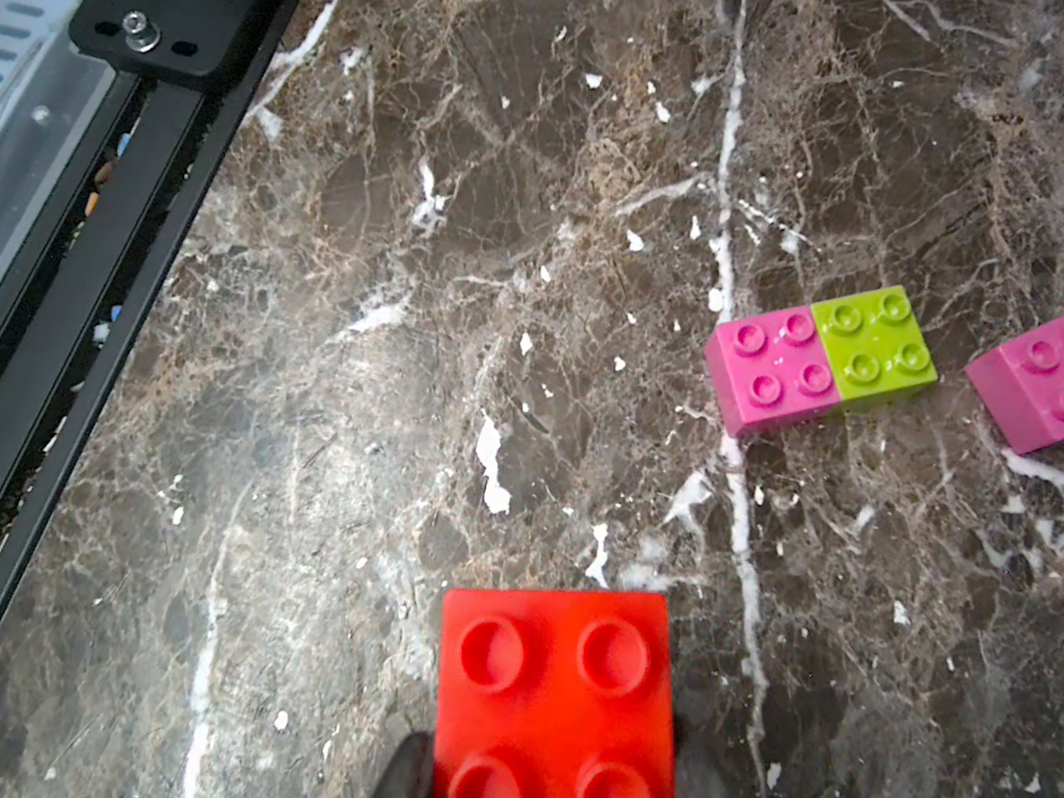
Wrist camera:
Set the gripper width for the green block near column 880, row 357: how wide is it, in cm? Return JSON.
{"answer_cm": 3.0}
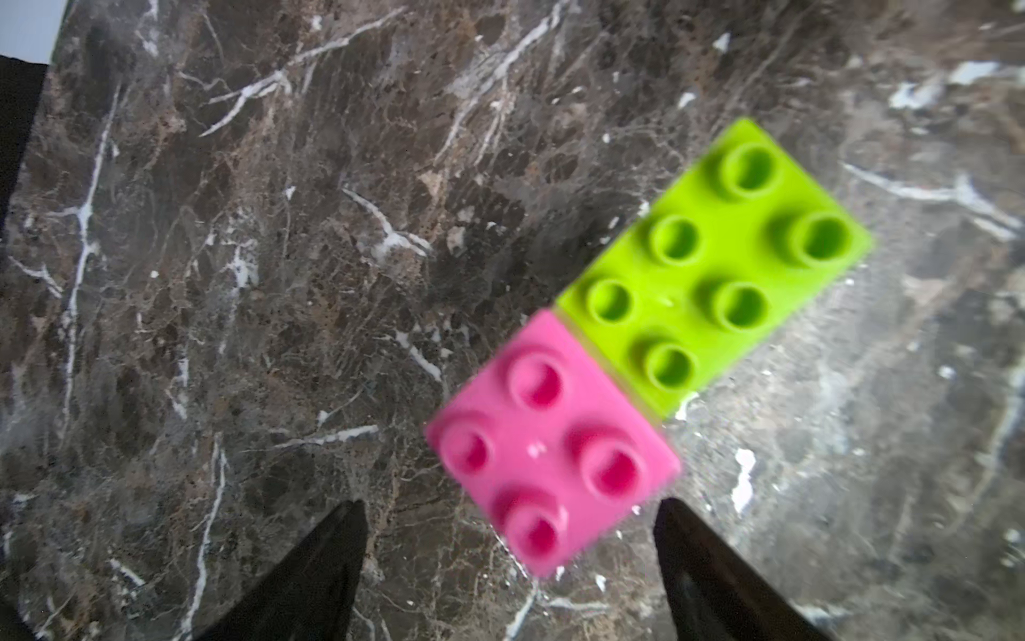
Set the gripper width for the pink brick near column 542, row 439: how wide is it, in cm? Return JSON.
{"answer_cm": 2.9}
